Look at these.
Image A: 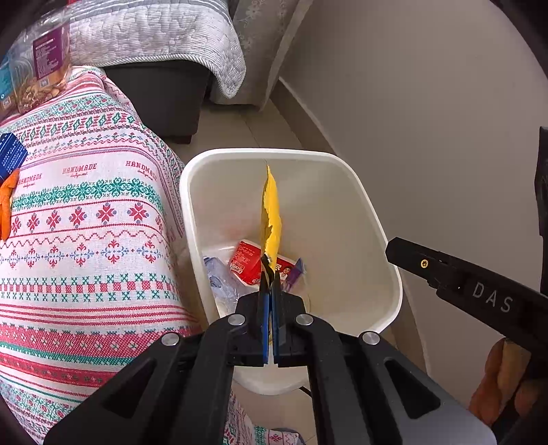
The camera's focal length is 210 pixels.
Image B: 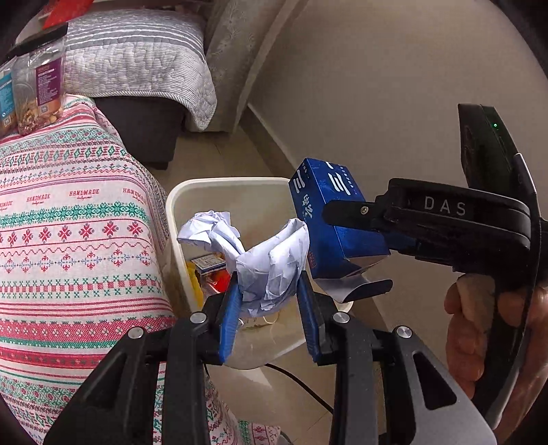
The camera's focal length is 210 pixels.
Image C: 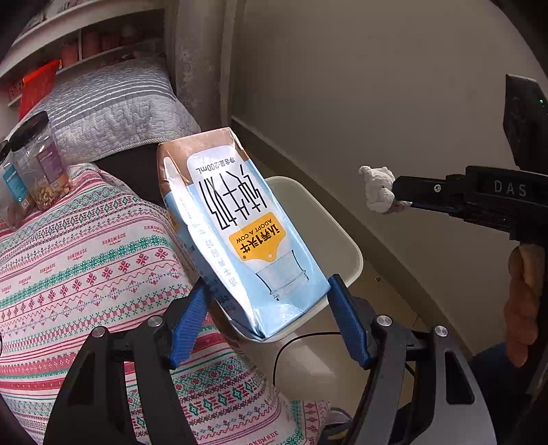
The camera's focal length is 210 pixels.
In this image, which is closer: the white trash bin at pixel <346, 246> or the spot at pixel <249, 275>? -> The spot at pixel <249, 275> is nearer the lens.
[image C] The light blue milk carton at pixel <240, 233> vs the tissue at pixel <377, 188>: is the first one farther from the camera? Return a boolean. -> false
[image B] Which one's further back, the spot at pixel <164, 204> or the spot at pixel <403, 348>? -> The spot at pixel <164, 204> is further away.
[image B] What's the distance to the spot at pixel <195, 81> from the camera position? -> About 29.1 cm.
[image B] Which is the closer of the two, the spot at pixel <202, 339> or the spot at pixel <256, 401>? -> the spot at pixel <202, 339>
